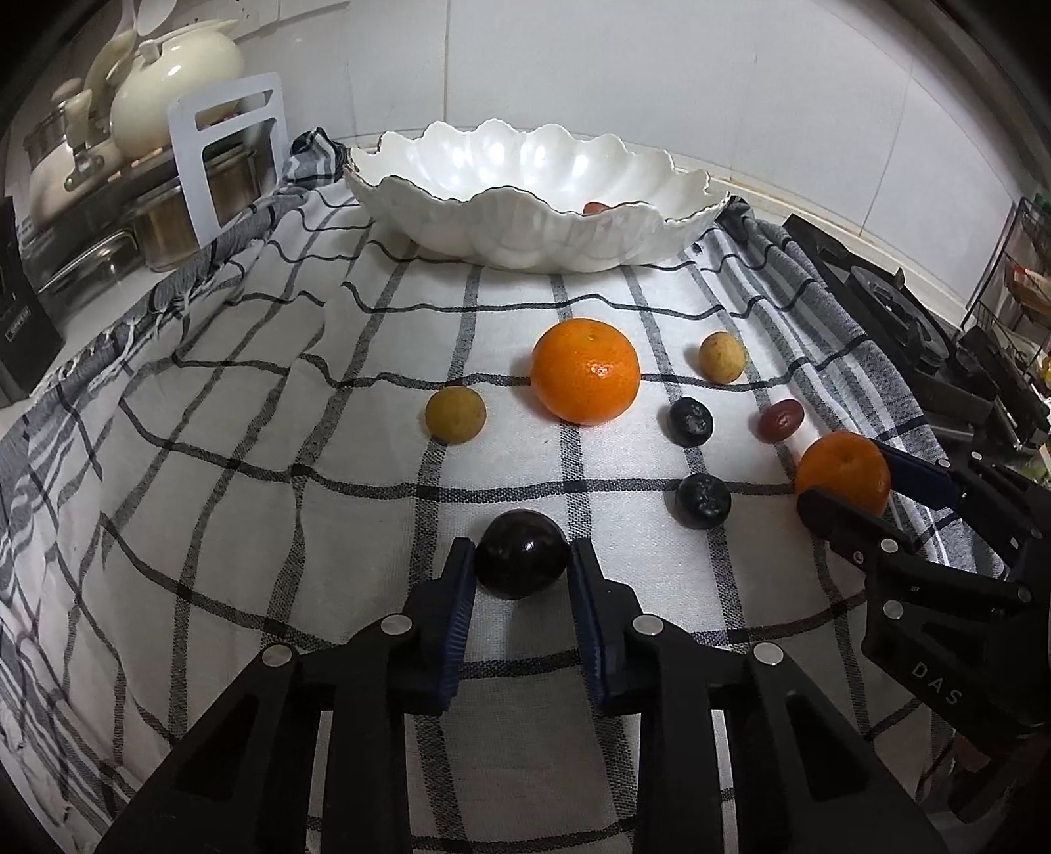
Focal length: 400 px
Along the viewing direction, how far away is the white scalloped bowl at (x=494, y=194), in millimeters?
157 mm, roughly.
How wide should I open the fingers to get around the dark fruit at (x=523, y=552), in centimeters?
Around 2.6 cm, I'd say.
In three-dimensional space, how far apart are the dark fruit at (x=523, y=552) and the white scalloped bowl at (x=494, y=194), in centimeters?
Approximately 15.2 cm.
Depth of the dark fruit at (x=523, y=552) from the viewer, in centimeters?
11.1 cm, roughly.
